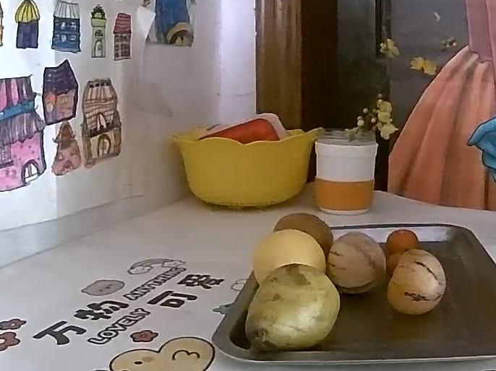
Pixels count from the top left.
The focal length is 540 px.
For grasp planning: is the width of the small brown round fruit near (416, 290) less than 80 millimeters?
Options: Yes | No
Yes
The metal tray near (479, 320) is the destination. Which way should the yellow bowl near (226, 173) be pushed: left or right?
Options: left | right
right
Which way in the image, up or down, should the robot move the round yellow fruit near (283, 247) to put it at the yellow bowl near (226, 173)?
Options: down | up
up
Which way, left or right, should the metal tray near (479, 320) be dragged across the image to reach the round yellow fruit near (283, 247)?
Options: left | right
left
In this image, would the small brown round fruit near (416, 290) be right or left of the yellow bowl near (226, 173)?
Options: right | left
right
i need to know: does the metal tray near (479, 320) go farther from the camera or closer to the camera when it's moved to the yellow bowl near (226, 173)?
Options: closer | farther
farther
